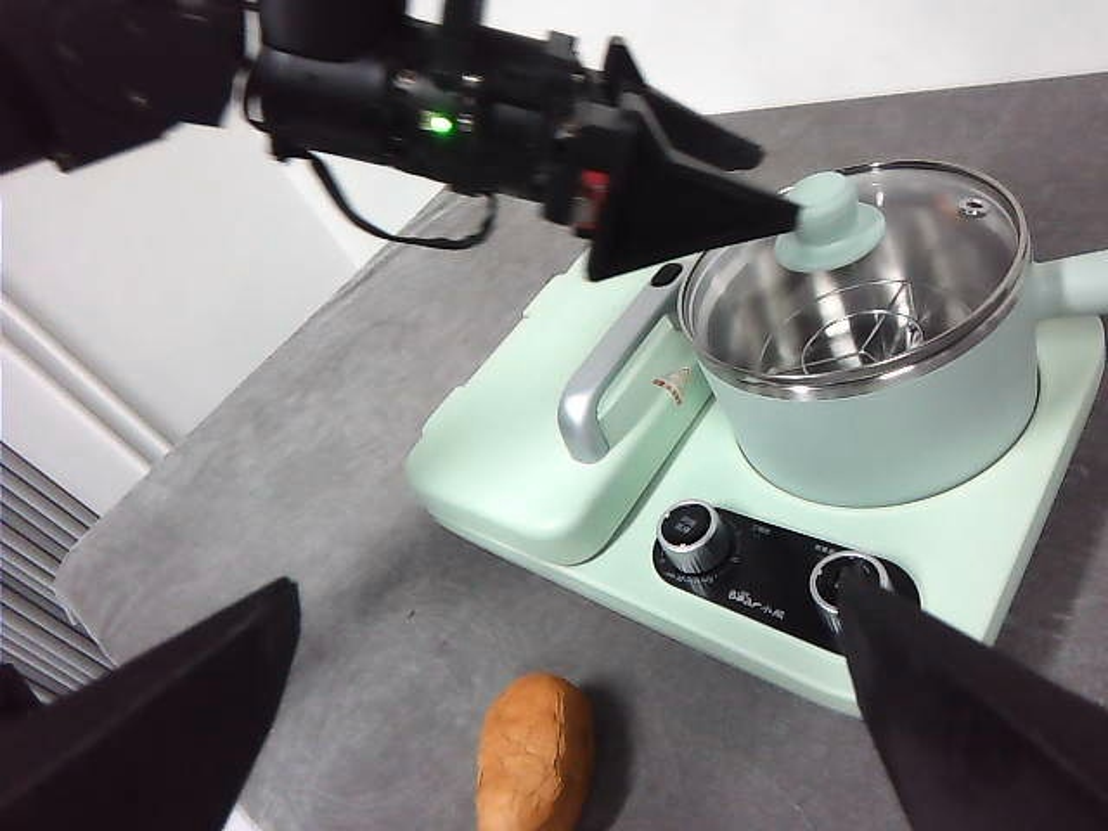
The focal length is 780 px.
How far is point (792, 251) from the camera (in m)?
0.351
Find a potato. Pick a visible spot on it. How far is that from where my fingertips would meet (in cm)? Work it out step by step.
Where the fingertips would meet: at (574, 600), depth ≈ 12.3 cm
Potato: at (535, 752), depth ≈ 38.2 cm
Forward = object depth − fingertip depth = 38.2 − 12.3 = 25.9 cm
Right of the fingertips ≈ -1.7 cm
Down from the fingertips ≈ 13.6 cm
Straight-line distance = √(forward² + right² + down²) = √(25.9² + (-1.7)² + 13.6²) = 29.3 cm
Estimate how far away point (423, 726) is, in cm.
47.8
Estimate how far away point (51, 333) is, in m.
1.381
